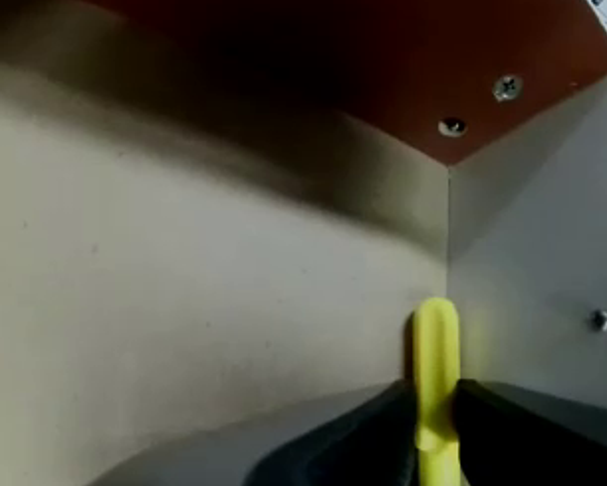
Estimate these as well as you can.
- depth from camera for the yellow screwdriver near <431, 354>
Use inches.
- I'd say 4.1 in.
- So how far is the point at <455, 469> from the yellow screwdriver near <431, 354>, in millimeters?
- Straight line: 47 mm.
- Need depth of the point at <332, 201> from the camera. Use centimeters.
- Around 11.4 cm.
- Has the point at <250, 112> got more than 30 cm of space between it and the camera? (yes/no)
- no
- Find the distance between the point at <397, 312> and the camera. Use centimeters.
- It's about 11.2 cm away.
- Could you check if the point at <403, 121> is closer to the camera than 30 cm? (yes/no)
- yes
